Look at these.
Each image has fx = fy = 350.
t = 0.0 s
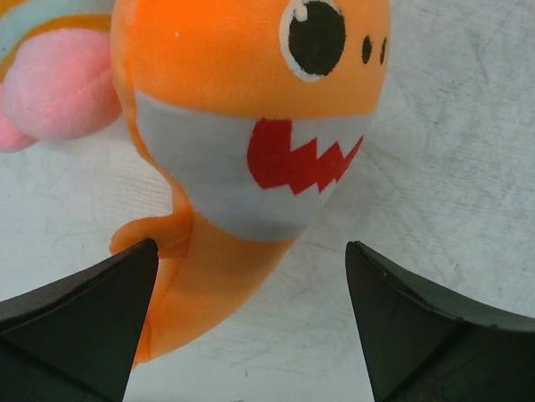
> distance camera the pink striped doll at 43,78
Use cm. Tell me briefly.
About 12 cm.
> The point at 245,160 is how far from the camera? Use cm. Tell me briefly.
Roughly 12 cm from the viewpoint.
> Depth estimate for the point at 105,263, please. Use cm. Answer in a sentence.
That's 11 cm.
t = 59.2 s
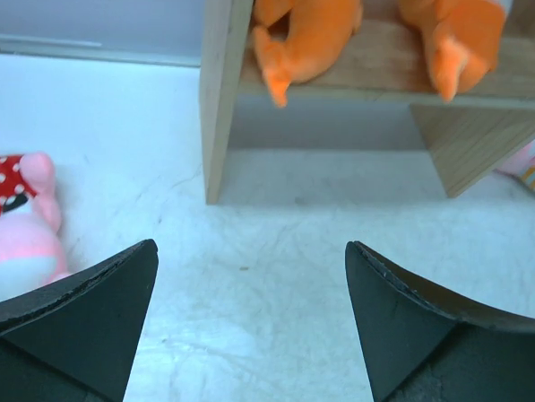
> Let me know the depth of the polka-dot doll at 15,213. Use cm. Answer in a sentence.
It's roughly 33 cm from the lens.
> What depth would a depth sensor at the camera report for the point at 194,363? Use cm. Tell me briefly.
37 cm, roughly.
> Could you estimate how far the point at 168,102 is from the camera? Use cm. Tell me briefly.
54 cm from the camera.
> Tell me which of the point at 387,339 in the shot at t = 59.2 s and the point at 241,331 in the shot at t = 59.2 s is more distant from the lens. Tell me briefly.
The point at 241,331 in the shot at t = 59.2 s.
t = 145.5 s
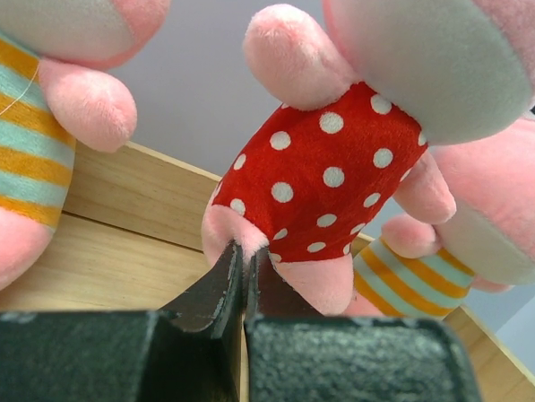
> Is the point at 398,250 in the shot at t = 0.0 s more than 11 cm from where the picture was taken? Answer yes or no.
yes
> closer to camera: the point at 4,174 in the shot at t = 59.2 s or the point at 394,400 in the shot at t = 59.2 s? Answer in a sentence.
The nearer one is the point at 394,400 in the shot at t = 59.2 s.
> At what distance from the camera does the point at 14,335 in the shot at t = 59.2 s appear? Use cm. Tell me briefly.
Close to 6 cm.
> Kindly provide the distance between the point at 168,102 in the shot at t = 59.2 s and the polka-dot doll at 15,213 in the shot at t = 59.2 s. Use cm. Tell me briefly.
~28 cm
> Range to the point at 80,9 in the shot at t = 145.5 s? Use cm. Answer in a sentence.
Its depth is about 12 cm.
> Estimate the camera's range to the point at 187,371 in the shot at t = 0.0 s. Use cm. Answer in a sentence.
It's 26 cm away.
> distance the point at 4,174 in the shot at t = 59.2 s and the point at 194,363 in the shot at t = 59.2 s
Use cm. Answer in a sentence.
They're about 28 cm apart.
